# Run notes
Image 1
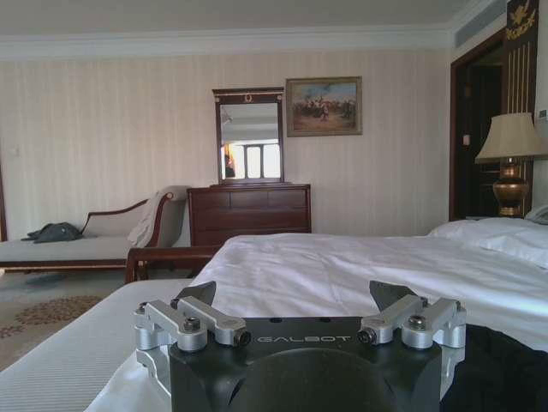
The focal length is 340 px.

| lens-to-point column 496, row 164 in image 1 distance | 3.38 m |
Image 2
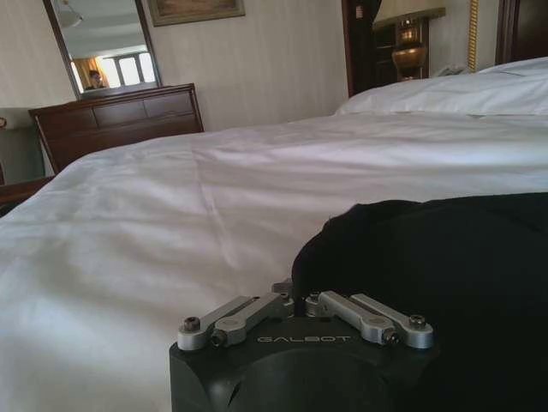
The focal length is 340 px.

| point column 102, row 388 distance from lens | 0.18 m |
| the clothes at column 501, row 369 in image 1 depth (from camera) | 0.39 m |
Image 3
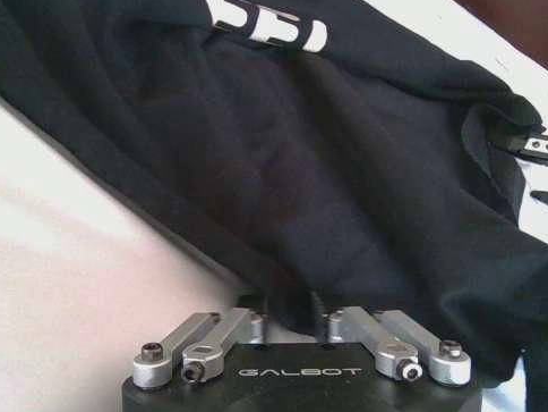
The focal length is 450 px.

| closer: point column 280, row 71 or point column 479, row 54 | point column 280, row 71 |
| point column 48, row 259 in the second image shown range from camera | 0.35 m |
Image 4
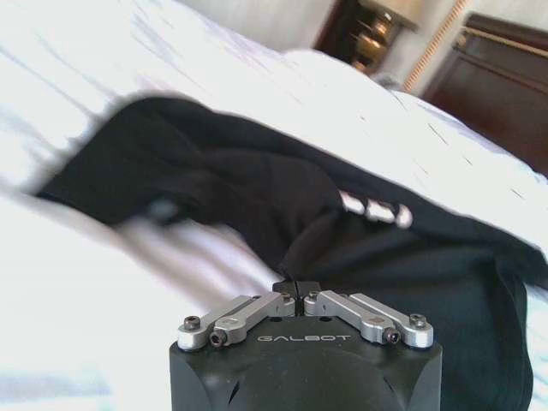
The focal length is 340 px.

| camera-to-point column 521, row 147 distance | 1.63 m |
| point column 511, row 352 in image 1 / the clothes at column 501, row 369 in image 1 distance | 0.05 m |
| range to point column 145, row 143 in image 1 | 3.62 m |
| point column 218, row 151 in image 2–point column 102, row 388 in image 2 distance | 0.65 m |
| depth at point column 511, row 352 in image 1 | 0.43 m |
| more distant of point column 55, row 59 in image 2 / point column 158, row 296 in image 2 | point column 55, row 59 in image 2 |
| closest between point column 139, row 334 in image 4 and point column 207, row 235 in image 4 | point column 139, row 334 in image 4 |
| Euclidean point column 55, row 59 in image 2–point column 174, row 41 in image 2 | 0.95 m |
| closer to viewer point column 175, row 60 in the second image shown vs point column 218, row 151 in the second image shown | point column 218, row 151 in the second image shown |
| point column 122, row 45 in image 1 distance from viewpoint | 3.54 m |
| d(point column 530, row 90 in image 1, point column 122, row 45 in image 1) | 3.76 m |
